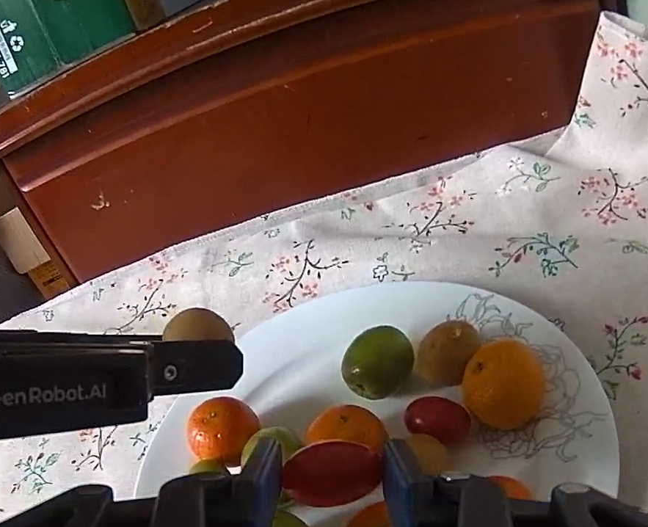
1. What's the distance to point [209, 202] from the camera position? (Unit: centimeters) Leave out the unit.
37.7
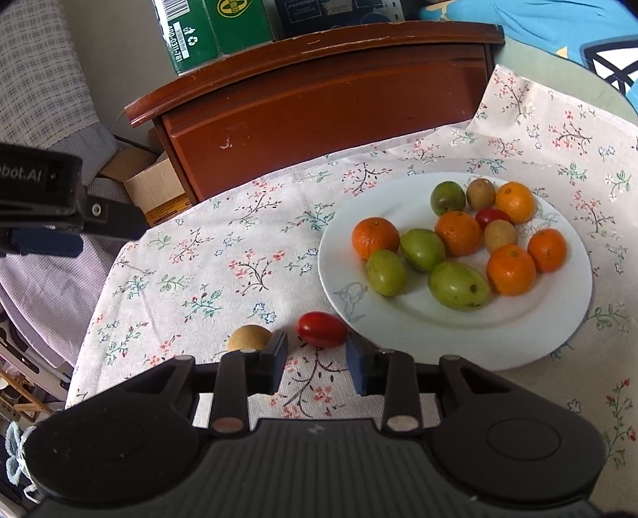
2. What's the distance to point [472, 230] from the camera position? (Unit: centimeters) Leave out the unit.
17.7
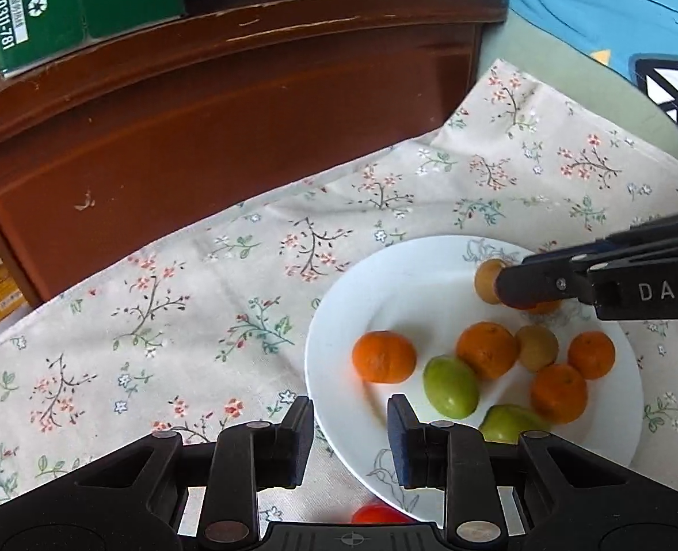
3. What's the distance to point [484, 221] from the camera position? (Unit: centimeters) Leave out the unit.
32.9
